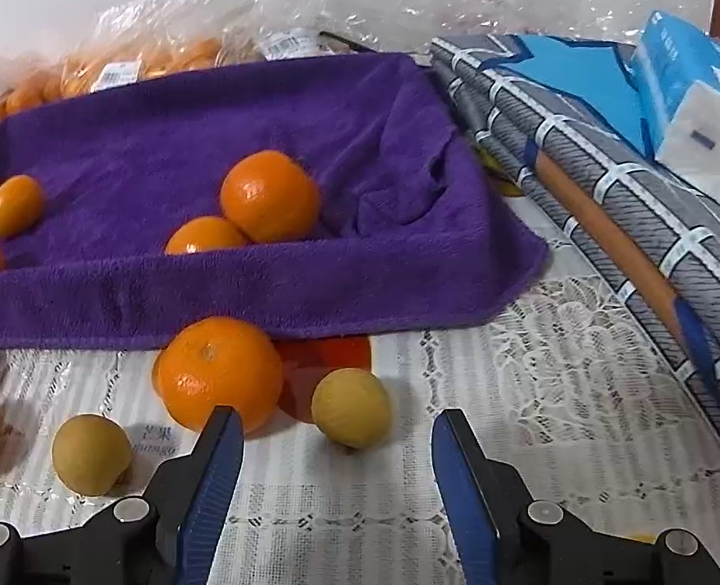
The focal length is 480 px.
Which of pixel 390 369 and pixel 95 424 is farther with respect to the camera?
pixel 390 369

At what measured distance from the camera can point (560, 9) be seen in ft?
1.180

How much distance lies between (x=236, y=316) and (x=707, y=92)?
0.785 ft

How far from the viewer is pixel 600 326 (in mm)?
177

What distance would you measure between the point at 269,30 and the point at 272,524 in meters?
0.357

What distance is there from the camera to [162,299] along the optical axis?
16.4 centimetres

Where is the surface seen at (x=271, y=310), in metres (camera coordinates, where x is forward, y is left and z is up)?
(0.169, 0.031, -0.006)

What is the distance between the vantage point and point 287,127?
0.955ft

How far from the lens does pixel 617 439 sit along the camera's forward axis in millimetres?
145

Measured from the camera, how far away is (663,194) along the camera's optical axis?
0.161 m

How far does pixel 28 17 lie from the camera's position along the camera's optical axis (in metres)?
0.376

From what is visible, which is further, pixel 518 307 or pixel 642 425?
pixel 518 307

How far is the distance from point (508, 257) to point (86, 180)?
0.255 m

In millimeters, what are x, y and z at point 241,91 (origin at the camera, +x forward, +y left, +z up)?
(310, 82, 142)

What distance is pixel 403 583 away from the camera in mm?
117

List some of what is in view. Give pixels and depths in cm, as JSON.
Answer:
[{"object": "oranges", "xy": [220, 372], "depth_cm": 13.8}, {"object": "table", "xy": [366, 547], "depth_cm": 12.5}, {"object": "purple towel", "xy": [187, 290], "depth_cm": 16.3}]

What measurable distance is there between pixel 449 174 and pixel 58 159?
28.2 centimetres

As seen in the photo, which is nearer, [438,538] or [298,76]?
[438,538]
